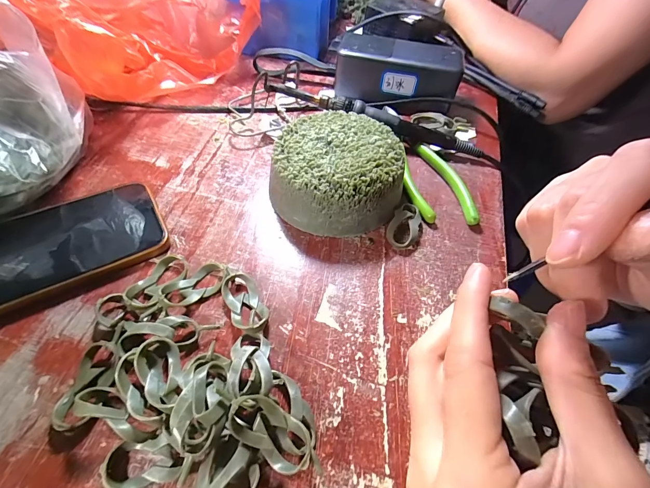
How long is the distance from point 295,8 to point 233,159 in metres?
0.20

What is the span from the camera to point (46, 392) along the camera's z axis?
0.18 m

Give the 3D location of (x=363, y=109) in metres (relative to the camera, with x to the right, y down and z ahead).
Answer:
(0.036, -0.126, 0.302)

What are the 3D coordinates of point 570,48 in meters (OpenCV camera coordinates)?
(0.260, -0.207, 0.340)

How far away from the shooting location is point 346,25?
1.575 feet

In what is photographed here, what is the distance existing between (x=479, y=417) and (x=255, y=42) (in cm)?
44.5

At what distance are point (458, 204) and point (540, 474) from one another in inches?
8.48

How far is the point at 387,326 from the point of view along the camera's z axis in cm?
21.0

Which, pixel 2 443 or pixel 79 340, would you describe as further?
pixel 79 340

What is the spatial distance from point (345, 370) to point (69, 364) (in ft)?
0.53

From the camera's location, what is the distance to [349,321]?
8.31 inches

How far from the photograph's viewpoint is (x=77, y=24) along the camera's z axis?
0.23 m

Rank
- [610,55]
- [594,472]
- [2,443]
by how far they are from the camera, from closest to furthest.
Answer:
1. [594,472]
2. [2,443]
3. [610,55]

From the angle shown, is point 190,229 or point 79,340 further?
point 190,229

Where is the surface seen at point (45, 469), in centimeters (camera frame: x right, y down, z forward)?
(-13.6, 11.0, 15.7)

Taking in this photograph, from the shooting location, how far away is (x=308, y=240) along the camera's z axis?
0.25m

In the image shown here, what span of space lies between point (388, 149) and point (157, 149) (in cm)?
21.3

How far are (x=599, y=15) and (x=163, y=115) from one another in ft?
1.47

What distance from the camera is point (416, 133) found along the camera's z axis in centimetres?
30.6

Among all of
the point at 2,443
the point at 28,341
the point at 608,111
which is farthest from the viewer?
the point at 608,111

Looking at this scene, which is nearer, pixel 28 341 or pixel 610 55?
pixel 28 341

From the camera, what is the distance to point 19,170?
0.22 meters

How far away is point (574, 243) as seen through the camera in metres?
0.10
